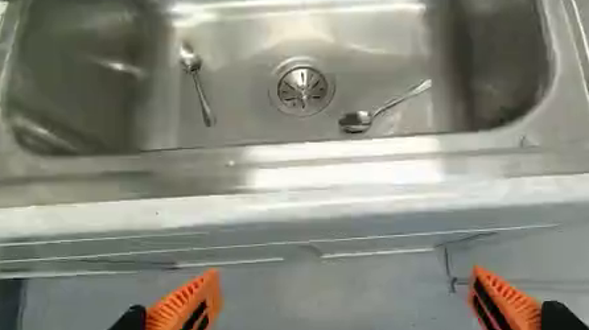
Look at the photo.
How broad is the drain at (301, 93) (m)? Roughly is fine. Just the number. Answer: 0.09
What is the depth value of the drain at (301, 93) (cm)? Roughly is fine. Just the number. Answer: 52
